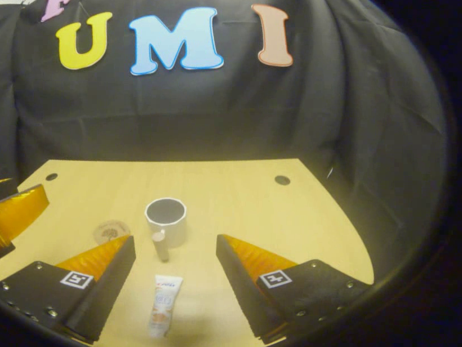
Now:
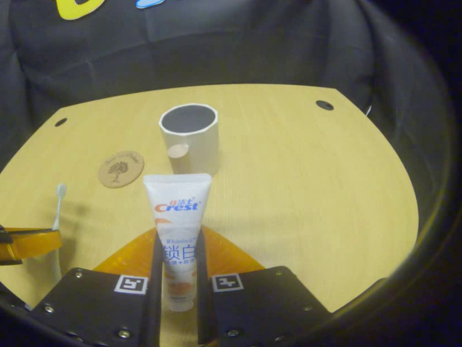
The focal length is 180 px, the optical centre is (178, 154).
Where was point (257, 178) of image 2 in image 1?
[214, 248]
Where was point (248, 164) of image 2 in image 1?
[208, 238]
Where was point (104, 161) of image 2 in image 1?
[97, 225]
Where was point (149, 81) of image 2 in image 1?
[133, 150]
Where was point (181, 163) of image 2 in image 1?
[160, 244]
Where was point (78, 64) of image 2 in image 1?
[71, 120]
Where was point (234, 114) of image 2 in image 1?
[202, 193]
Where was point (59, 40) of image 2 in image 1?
[57, 90]
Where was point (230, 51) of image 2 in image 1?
[206, 130]
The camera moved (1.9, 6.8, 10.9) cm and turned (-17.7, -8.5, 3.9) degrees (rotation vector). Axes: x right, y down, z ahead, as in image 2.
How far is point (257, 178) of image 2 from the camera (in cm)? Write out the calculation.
Match in image 1: (214, 248)
Lens distortion: too large to triangulate
Depth by eye ≈ 24.5 cm
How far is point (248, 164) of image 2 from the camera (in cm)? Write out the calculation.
Match in image 1: (208, 238)
Lens distortion: too large to triangulate
Depth by eye ≈ 26.8 cm
